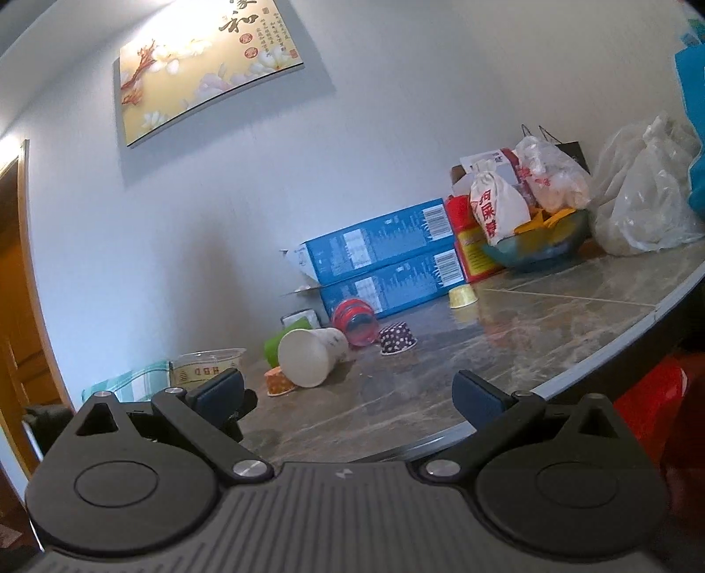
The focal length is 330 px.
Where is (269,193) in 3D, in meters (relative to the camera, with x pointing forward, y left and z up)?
(0.911, 0.237, 0.305)

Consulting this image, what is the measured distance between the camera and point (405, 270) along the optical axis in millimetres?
673

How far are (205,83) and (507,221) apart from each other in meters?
1.014

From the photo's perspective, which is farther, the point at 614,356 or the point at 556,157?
the point at 556,157

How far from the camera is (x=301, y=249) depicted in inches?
26.41

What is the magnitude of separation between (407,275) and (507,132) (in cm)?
69.7

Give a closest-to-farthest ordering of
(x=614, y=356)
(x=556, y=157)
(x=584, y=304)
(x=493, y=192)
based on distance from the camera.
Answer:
(x=614, y=356), (x=584, y=304), (x=556, y=157), (x=493, y=192)

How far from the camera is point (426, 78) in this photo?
2.945ft

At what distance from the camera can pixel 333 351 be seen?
382 mm

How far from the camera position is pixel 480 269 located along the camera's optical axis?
69.7 cm

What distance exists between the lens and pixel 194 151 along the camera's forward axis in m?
0.897

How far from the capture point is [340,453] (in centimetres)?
20.2

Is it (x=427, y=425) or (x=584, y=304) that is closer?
(x=427, y=425)

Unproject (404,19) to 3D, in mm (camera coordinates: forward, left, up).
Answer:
(881, -203, 1034)

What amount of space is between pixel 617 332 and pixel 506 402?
18.5cm

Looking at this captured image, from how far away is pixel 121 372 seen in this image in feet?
3.046

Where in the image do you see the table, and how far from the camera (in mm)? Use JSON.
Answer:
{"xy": [506, 344], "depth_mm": 277}

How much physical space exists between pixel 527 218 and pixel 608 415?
0.580m

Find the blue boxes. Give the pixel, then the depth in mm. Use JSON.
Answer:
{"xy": [378, 260], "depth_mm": 671}
